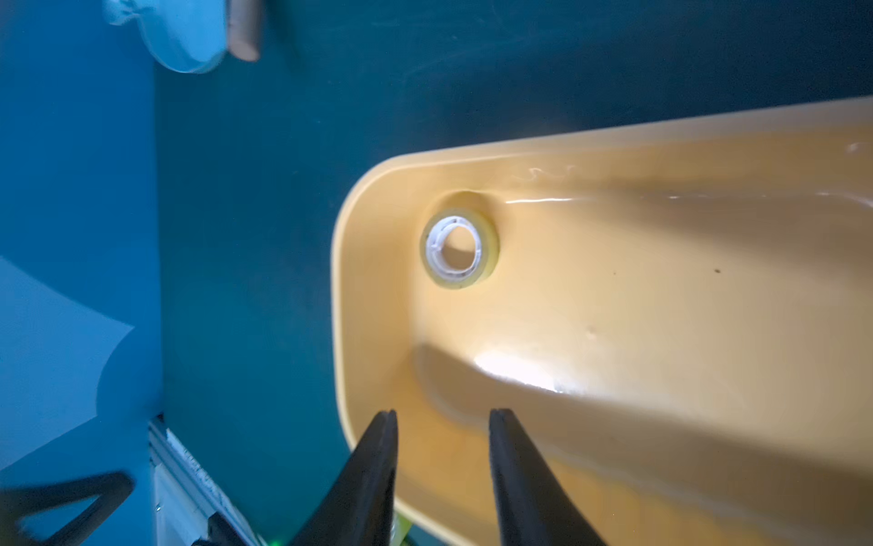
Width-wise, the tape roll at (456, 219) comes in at 4.3 cm.
